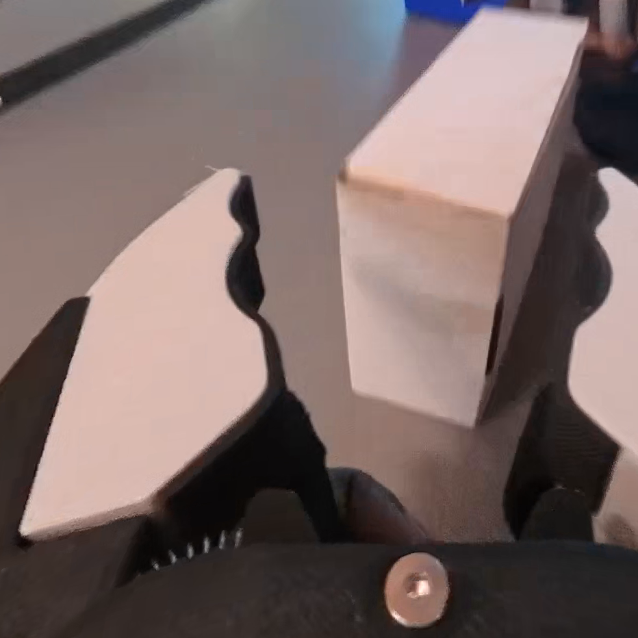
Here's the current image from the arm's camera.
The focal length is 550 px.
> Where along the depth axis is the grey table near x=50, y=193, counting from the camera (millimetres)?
Estimated at 338 mm.
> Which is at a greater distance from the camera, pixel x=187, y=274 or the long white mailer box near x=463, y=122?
I'd go with the long white mailer box near x=463, y=122.
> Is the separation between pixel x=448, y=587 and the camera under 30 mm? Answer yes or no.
No.
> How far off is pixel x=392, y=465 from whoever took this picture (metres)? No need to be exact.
Pixel x=392, y=465 sits about 0.21 m away.
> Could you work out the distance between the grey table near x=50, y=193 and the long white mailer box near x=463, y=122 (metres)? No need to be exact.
approx 0.26 m
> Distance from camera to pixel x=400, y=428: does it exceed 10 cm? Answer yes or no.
Yes.
